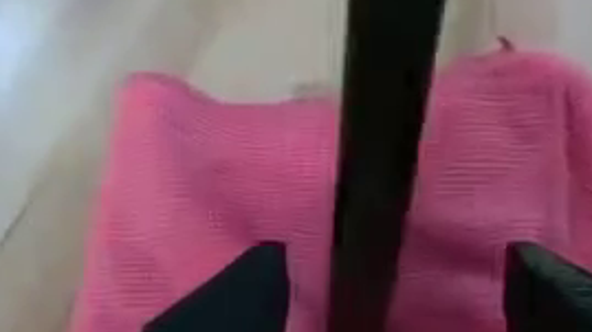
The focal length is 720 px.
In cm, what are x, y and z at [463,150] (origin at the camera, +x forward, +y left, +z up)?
(17.6, -4.2, 0.4)

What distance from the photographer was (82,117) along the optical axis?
29.0 centimetres

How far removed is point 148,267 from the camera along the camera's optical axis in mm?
197

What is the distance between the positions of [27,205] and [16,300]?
42 mm

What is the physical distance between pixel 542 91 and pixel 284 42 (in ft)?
0.425

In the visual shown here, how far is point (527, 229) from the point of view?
0.166 metres

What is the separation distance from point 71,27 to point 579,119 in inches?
9.61

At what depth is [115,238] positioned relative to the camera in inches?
8.00

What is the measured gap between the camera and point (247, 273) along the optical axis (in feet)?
0.299

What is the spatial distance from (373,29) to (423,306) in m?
0.098

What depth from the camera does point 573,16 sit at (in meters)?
0.252

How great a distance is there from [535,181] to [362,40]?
101 mm

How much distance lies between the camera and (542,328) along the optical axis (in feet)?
0.290

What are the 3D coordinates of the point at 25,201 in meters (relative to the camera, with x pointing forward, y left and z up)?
(0.264, 0.098, -0.013)

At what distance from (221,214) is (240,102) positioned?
0.083 meters

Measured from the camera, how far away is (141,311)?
0.630 feet

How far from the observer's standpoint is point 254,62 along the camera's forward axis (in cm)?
28.4

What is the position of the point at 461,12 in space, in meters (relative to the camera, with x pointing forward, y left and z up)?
(0.271, -0.064, 0.059)
